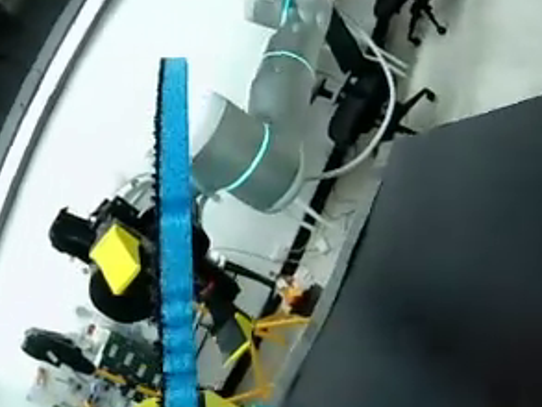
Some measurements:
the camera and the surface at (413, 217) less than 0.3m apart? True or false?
false

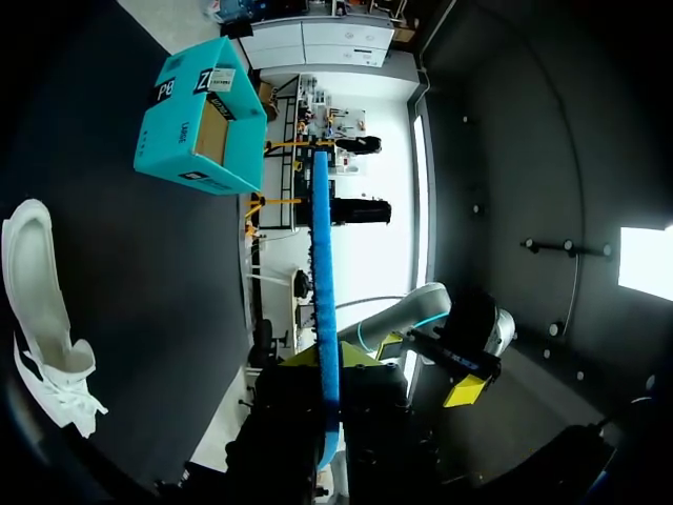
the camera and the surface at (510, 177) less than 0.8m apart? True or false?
false

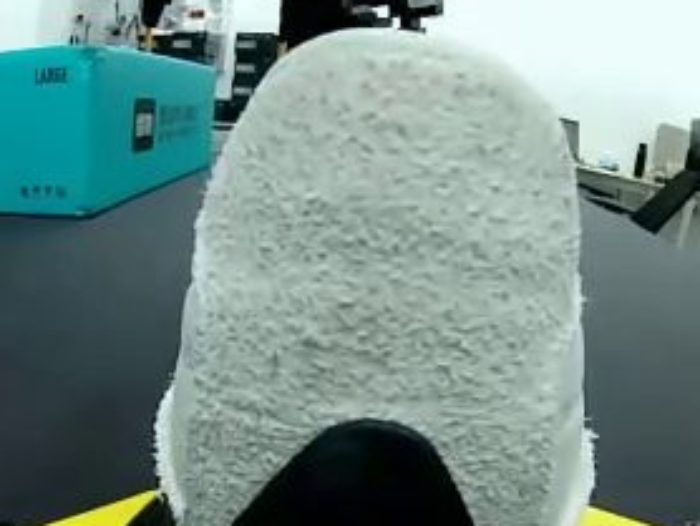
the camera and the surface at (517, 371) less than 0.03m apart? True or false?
false

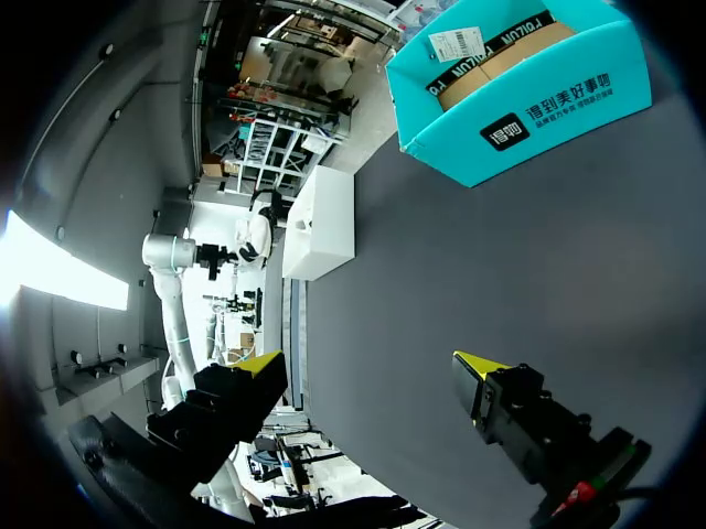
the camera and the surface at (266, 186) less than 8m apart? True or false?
true

